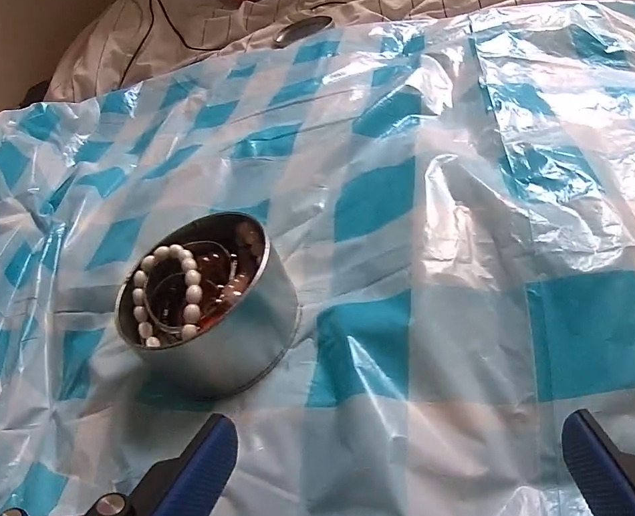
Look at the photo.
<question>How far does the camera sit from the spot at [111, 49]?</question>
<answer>64.8 centimetres</answer>
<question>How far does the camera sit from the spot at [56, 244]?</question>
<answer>35.3 centimetres</answer>
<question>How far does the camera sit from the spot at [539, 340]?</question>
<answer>15.3 centimetres</answer>
